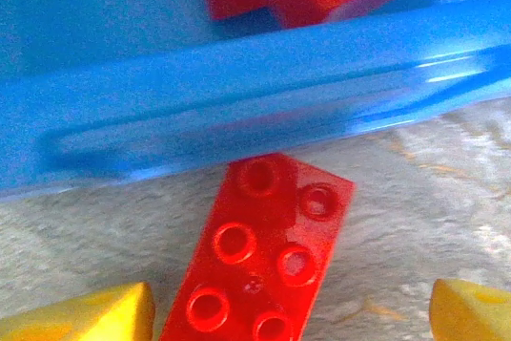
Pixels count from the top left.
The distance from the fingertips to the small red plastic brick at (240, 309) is 0.5 inches.
